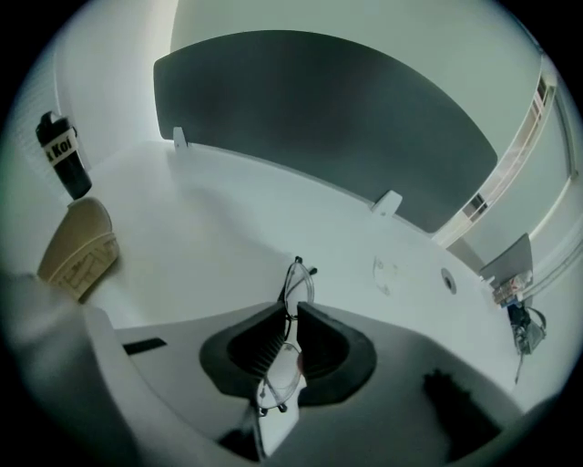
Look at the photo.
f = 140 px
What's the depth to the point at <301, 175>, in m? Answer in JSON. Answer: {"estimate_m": 0.273}
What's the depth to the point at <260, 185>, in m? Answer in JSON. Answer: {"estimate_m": 0.230}
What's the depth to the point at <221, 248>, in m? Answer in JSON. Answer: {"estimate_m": 0.147}
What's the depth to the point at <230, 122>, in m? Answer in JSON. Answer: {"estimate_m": 0.222}
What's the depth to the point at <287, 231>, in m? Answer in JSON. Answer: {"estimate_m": 0.184}
